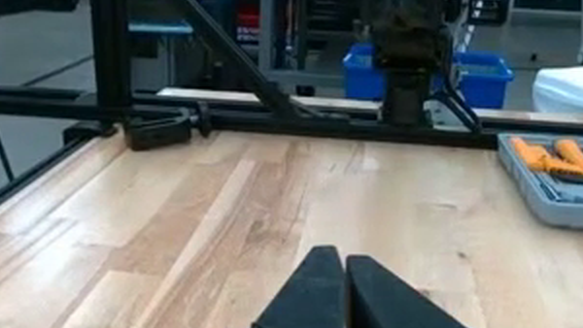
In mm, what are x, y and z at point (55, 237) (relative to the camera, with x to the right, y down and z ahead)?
(-188, 59, 498)

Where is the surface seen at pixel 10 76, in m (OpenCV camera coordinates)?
(-1.760, -0.547, 3.912)

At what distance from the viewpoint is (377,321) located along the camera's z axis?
7.7cm

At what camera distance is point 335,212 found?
1.841 feet

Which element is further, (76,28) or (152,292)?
(76,28)

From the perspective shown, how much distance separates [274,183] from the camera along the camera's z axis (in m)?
0.618

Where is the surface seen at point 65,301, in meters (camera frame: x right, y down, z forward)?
(-0.151, 0.092, 0.417)

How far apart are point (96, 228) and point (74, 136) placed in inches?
9.70

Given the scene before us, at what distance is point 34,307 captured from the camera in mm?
408

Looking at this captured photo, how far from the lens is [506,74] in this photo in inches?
80.05

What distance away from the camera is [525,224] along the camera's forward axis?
54.6 centimetres

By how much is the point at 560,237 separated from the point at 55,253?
16.04 inches

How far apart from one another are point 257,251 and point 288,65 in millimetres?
2769

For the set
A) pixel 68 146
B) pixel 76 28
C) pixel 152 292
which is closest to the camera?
pixel 152 292

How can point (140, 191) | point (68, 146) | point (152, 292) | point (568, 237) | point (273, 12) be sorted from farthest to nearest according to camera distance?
point (273, 12)
point (68, 146)
point (140, 191)
point (568, 237)
point (152, 292)

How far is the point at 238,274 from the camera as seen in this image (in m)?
0.456

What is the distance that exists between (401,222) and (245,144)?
0.783 ft

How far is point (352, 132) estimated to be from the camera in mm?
747

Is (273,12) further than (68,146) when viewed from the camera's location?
Yes

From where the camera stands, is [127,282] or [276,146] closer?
[127,282]

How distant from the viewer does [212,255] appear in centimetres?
48.3

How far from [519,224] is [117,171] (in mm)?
386

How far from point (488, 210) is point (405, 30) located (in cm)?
23.1
